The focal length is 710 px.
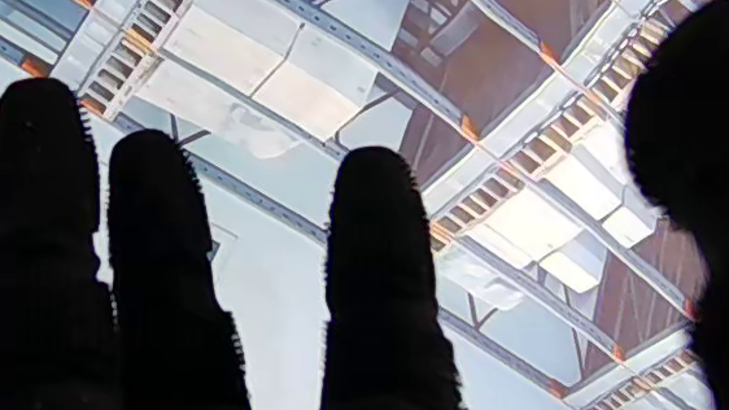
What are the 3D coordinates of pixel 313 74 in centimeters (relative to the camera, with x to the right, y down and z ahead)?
(-4.4, -10.8, 59.1)

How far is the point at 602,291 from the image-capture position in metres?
0.79

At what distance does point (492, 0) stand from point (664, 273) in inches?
13.38

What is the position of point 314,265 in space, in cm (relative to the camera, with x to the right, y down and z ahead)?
(-4.1, 4.6, 56.4)

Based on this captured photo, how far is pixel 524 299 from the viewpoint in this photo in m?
0.72

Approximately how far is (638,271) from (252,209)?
0.46 meters

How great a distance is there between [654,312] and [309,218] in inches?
16.92

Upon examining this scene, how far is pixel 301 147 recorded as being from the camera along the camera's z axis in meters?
0.57

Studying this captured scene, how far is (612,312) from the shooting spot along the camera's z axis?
31.15 inches

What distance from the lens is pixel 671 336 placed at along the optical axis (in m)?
0.84

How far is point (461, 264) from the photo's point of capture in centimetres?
67.4

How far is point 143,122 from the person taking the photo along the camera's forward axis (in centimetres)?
49.4

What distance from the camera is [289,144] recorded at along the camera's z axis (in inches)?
22.35

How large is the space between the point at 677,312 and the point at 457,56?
367 millimetres

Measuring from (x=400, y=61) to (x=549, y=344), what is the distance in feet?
0.97

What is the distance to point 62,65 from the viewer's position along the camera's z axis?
46.3 cm

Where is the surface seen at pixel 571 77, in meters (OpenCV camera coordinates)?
(0.211, -0.139, 0.827)
